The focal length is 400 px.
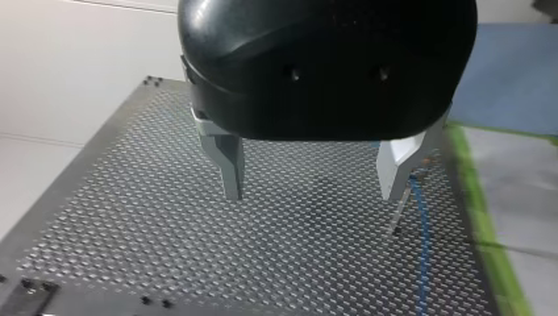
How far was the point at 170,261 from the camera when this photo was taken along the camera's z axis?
0.628m

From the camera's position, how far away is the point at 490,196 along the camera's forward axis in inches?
33.17

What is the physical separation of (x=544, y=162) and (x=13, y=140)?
2.149 meters

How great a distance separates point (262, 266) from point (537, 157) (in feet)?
2.543

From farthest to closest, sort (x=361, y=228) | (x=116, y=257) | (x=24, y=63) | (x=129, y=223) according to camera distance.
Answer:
(x=24, y=63), (x=361, y=228), (x=129, y=223), (x=116, y=257)

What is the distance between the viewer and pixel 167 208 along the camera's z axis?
716 millimetres

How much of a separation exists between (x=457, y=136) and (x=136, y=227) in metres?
0.791

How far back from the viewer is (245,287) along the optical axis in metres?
0.605

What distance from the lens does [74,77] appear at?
1.646 metres

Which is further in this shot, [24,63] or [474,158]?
[24,63]

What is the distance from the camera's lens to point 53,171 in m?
1.770

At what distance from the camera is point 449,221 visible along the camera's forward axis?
0.765 m

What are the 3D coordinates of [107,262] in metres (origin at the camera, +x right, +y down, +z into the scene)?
(-0.269, 0.141, 0.614)

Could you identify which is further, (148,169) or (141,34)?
(141,34)

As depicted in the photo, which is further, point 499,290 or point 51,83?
point 51,83

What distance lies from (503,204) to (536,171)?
19.3cm

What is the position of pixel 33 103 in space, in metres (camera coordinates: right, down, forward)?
(-1.094, -0.294, 1.756)

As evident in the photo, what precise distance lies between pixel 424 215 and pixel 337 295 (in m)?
0.256

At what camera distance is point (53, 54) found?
62.65 inches

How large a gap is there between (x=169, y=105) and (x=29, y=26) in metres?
0.956

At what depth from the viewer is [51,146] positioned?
191.0 centimetres

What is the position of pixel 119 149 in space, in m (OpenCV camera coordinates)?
(-0.341, -0.044, 0.833)

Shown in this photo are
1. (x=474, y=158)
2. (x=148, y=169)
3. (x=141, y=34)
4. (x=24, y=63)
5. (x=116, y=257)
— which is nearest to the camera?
(x=116, y=257)
